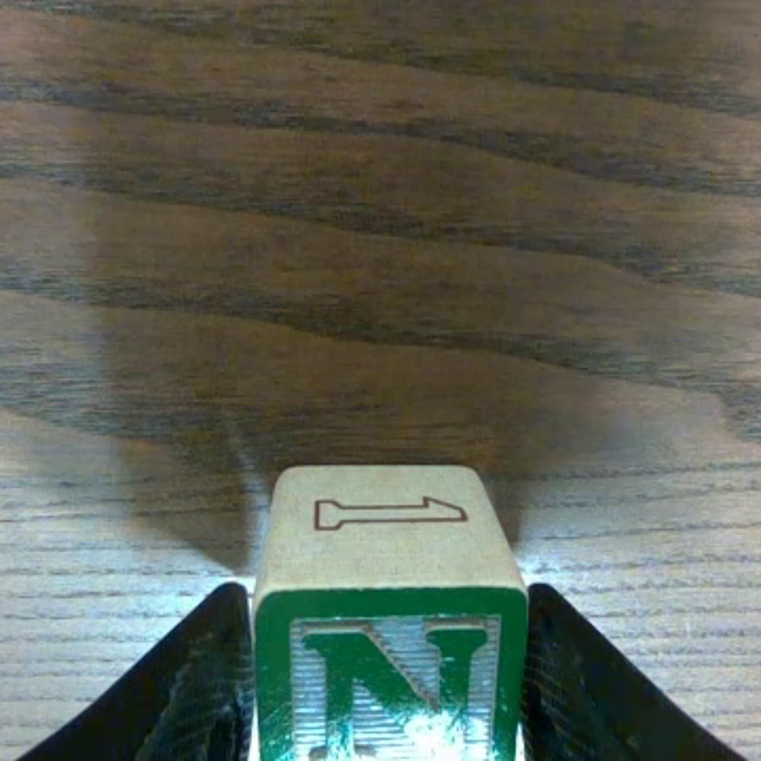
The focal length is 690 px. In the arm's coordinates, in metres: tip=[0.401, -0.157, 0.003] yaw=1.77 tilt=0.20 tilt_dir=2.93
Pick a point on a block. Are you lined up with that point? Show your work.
Block: at (387, 588)
Going straight down, the gripper lands at: (369, 624)
Error right in the image ≈ 0.001 m
Error up in the image ≈ 0.018 m
Image right, in the arm's axes = (cos(yaw), sin(yaw)) = (cos(1.77), sin(1.77)) = (-0.198, 0.980)
Image up, in the arm's axes = (-sin(yaw), cos(yaw)) = (-0.980, -0.198)
Move = error right × image right + error up × image up = 0.001 × (-0.198, 0.980) + 0.018 × (-0.980, -0.198) = (-0.018, -0.003) m
New position = tip + move = (0.401, -0.157) + (-0.018, -0.003) = (0.383, -0.160) m
Distance to move = √((-0.018)² + (-0.003)²) = 0.018 m
Lined up (within 0.02 m)? 0.018 < 0.02, so yes
